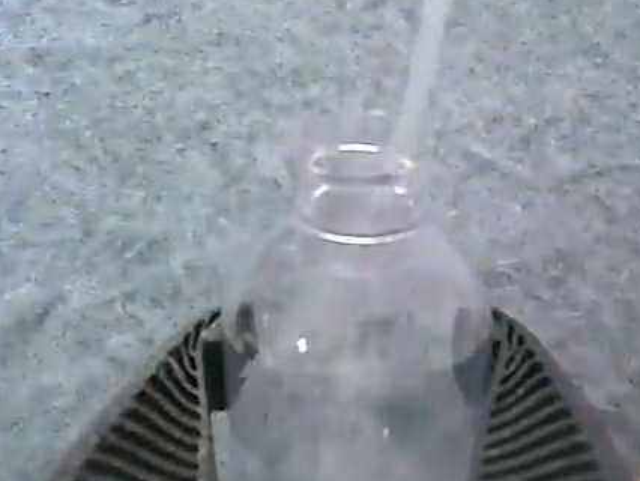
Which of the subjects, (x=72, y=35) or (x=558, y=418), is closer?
(x=558, y=418)

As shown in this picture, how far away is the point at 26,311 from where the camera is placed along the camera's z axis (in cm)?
24.9

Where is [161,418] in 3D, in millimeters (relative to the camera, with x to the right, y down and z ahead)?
(-23, 26, 103)

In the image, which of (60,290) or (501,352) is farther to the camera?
(60,290)

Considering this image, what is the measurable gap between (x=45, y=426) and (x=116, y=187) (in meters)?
0.089

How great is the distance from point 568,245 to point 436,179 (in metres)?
0.058

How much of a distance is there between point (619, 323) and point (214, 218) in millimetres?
158

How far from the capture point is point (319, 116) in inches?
11.15

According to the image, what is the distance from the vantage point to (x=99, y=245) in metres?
0.259

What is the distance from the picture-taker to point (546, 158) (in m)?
0.276

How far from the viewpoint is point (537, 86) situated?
0.963 feet

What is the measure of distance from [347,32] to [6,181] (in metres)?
0.153

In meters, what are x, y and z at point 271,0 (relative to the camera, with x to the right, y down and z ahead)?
(-0.023, -0.111, 0.314)

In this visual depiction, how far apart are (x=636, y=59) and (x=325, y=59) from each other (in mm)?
145

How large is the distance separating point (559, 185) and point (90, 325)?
18.6cm

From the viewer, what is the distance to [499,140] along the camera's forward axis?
280 millimetres

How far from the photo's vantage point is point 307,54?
29.9 cm

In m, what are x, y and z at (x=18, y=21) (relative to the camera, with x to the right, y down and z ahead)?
(-0.132, -0.096, 0.308)

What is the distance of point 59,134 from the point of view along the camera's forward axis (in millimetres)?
280

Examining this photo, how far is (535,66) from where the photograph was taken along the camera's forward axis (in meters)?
0.299

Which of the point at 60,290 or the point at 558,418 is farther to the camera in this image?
the point at 60,290
